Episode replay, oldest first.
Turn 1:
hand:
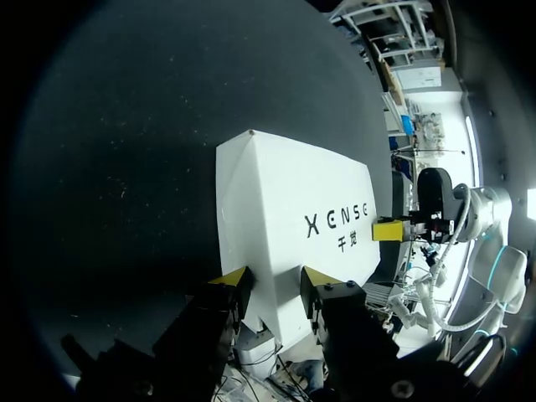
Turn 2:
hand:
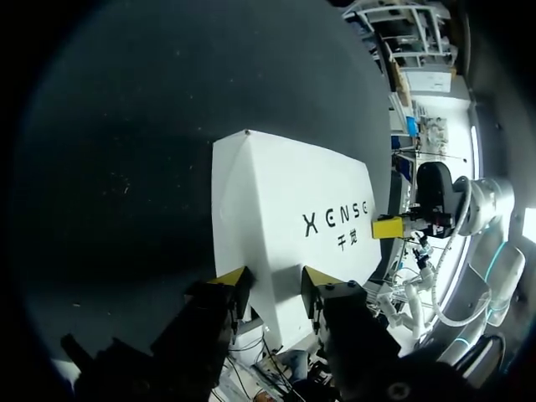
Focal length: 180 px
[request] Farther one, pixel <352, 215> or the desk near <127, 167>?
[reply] pixel <352, 215>
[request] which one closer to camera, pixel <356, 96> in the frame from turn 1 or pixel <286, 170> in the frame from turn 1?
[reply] pixel <286, 170> in the frame from turn 1
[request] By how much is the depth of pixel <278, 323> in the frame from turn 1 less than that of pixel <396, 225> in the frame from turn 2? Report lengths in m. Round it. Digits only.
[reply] 0.08
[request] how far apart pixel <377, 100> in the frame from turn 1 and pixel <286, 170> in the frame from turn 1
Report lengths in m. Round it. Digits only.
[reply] 0.62
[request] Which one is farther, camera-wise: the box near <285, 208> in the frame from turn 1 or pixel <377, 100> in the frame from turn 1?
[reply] pixel <377, 100> in the frame from turn 1
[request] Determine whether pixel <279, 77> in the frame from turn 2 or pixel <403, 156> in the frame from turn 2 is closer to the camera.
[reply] pixel <279, 77> in the frame from turn 2
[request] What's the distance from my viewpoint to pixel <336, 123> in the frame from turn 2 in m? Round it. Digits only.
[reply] 0.23
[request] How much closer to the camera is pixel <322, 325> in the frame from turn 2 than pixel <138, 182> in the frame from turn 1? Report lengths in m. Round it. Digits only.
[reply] 0.02
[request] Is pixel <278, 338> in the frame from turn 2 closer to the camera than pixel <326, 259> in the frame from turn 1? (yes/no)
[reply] Yes.
